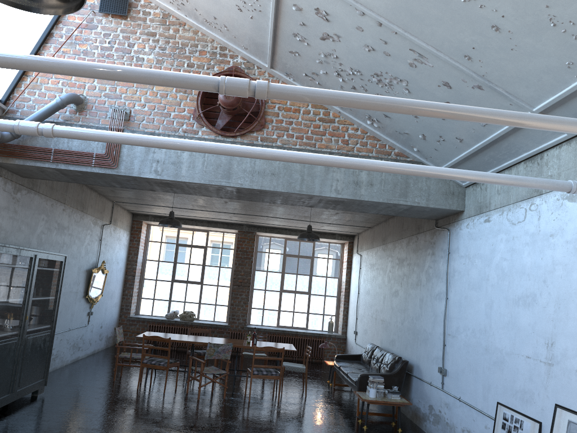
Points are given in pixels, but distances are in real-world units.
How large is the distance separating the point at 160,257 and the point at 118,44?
31.0 feet

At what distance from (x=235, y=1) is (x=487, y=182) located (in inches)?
154

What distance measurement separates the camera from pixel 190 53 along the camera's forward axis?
748 centimetres

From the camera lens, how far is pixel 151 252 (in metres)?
15.9

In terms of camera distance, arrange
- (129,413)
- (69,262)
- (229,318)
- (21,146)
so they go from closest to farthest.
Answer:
(21,146)
(129,413)
(69,262)
(229,318)

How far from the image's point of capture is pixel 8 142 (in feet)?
23.0

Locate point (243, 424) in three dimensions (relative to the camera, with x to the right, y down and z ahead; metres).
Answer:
(-0.68, 3.10, 7.45)

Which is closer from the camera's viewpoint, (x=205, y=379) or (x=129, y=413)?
(x=129, y=413)

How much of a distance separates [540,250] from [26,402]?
741cm

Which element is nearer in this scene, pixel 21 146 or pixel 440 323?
pixel 21 146

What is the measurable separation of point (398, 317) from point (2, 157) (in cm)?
752

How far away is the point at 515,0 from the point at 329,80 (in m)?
3.16

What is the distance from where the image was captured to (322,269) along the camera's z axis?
53.2 ft

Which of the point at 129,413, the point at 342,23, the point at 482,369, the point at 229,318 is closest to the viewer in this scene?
the point at 342,23

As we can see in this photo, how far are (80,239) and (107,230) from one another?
6.36ft

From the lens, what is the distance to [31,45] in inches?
282

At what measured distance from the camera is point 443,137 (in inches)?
252

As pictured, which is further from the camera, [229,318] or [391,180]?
[229,318]

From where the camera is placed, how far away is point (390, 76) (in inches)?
227

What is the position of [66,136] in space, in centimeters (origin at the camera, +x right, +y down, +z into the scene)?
(-172, -62, 388)

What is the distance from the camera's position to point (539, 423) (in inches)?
195

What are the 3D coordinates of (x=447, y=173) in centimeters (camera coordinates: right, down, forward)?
(128, -34, 404)

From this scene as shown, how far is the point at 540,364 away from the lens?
507 cm
